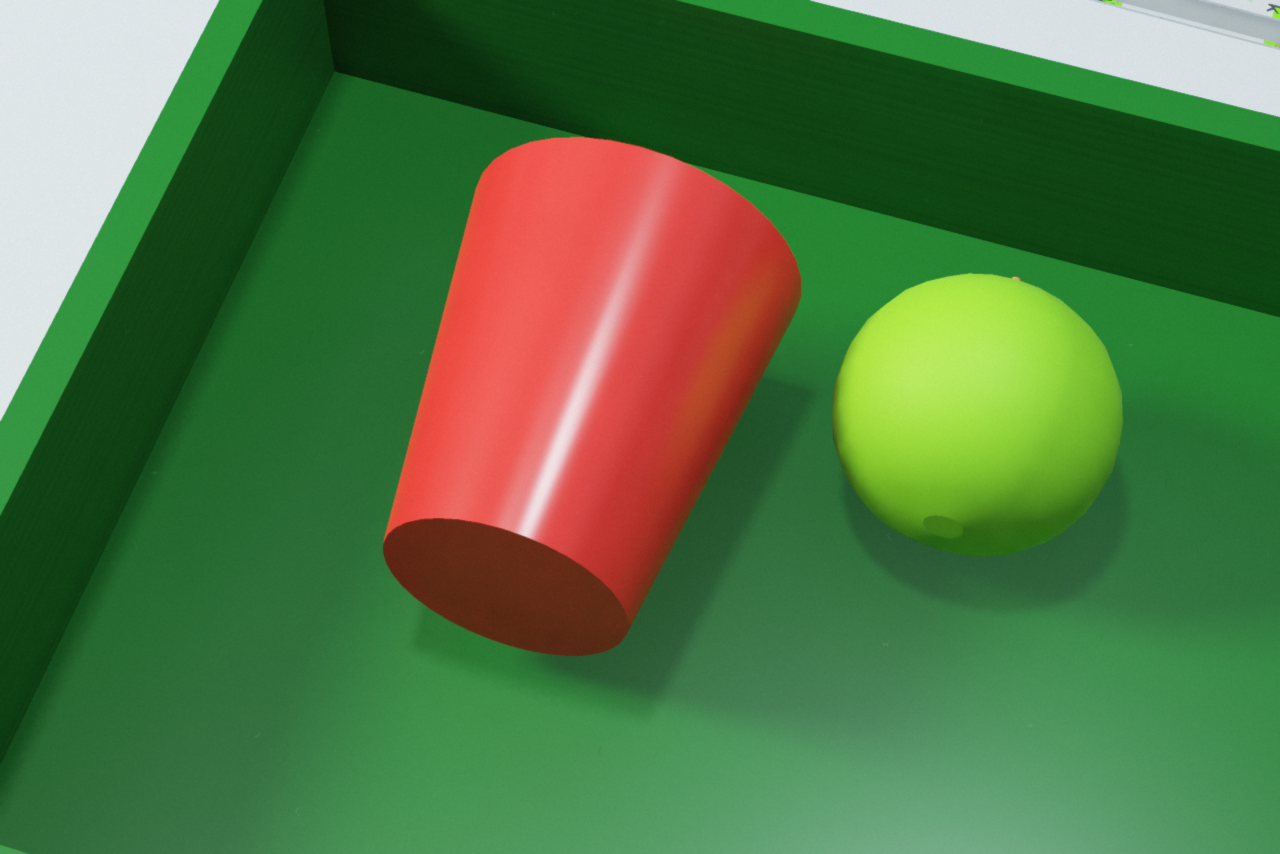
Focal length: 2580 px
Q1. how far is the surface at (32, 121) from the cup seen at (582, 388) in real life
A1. 0.237 metres.

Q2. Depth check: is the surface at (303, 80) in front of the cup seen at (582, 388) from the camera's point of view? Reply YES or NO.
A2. NO.

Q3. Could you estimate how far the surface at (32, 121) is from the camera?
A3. 0.771 metres.

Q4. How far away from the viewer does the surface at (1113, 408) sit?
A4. 0.653 metres.

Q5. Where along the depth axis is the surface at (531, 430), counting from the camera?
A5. 0.619 metres.

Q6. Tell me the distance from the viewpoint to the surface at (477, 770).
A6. 0.662 metres.

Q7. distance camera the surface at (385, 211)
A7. 0.751 metres.

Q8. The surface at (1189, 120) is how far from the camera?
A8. 0.679 metres.

